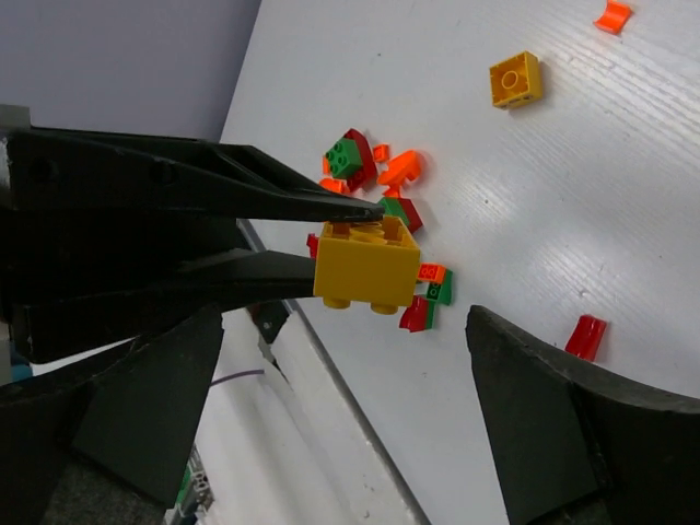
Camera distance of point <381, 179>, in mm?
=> 432 millimetres.
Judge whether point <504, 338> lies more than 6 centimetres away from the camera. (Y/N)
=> Y.
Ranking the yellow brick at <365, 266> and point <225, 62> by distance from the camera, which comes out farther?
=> Point <225, 62>.
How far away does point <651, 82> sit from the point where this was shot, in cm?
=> 27.5 centimetres.
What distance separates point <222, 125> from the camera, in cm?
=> 78.7 centimetres.
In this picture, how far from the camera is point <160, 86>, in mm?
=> 687 millimetres.
